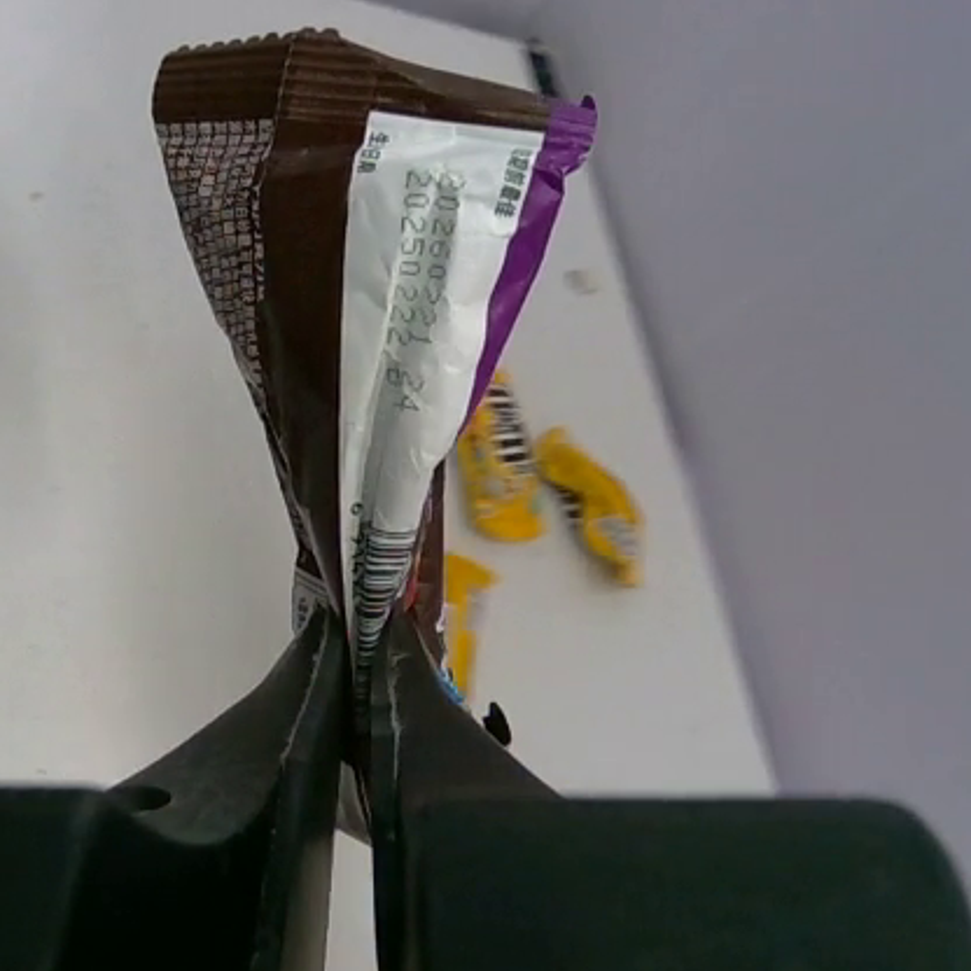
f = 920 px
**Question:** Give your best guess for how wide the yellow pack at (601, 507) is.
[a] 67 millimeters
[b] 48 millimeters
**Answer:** b

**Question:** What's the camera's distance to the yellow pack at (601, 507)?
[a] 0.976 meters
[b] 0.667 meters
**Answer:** b

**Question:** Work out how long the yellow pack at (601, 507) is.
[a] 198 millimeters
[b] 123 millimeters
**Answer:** b

